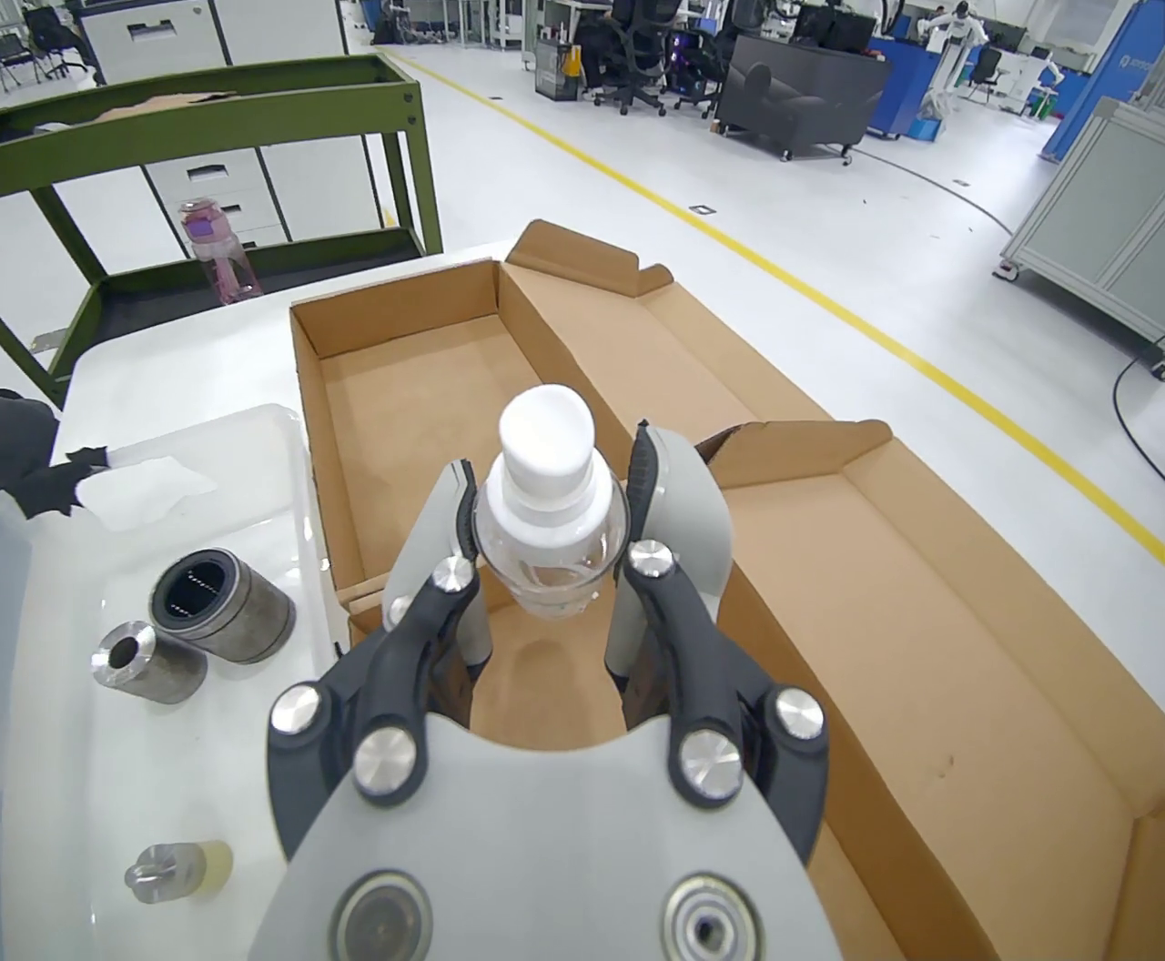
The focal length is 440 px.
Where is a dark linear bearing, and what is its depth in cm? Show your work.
Location: (223, 605)
Edges: (162, 577), (289, 635)
Apparent span = √((289 − 162)² + (635 − 577)²) = 140 px
Real span ≈ 8.2 cm
Depth = focal length × real span ÷ apparent span = 440 × 8.2 ÷ 140 = 25.8 cm
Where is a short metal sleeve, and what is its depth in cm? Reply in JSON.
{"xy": [150, 661], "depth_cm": 23.4}
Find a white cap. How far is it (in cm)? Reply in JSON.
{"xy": [546, 509], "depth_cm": 8.7}
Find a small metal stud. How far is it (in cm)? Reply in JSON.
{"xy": [167, 869], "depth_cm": 18.0}
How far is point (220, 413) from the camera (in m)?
0.419
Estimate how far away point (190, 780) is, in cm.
24.0
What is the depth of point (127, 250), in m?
1.843
